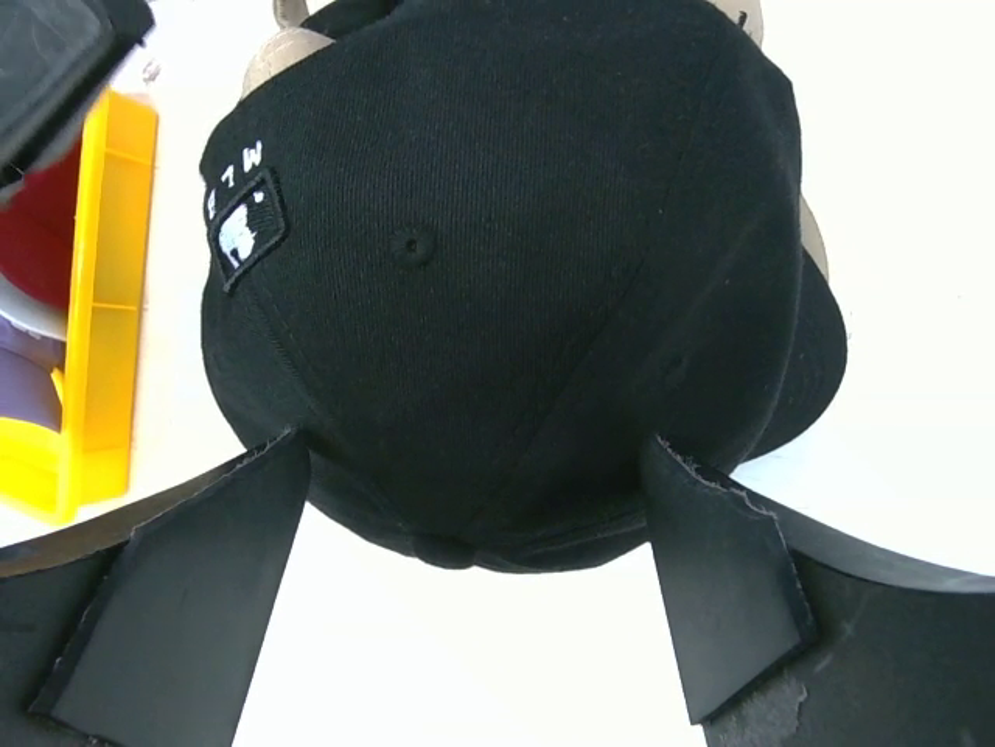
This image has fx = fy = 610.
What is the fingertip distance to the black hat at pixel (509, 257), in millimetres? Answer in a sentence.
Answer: The gap from the gripper tips to the black hat at pixel (509, 257) is around 52 millimetres.
